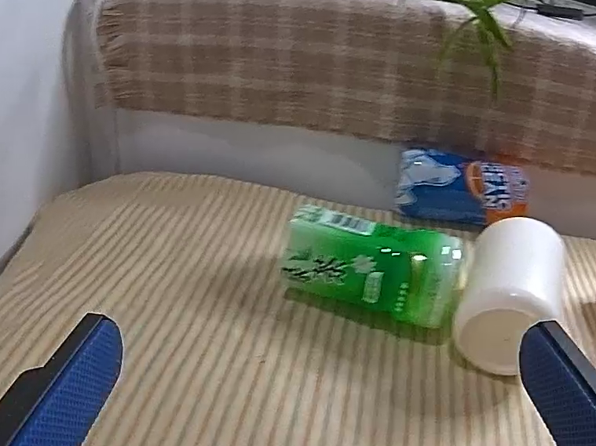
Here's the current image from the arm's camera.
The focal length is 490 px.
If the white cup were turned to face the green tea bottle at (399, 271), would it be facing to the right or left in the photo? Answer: Left.
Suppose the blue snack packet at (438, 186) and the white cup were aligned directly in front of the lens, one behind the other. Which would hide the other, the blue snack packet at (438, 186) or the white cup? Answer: The white cup.
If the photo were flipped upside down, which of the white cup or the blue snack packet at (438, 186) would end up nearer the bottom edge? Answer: The blue snack packet.
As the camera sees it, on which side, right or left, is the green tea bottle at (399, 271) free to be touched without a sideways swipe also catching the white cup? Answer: Left.
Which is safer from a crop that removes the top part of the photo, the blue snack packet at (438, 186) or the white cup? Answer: The white cup.
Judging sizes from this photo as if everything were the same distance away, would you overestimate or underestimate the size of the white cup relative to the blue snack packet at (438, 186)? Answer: Overestimate.
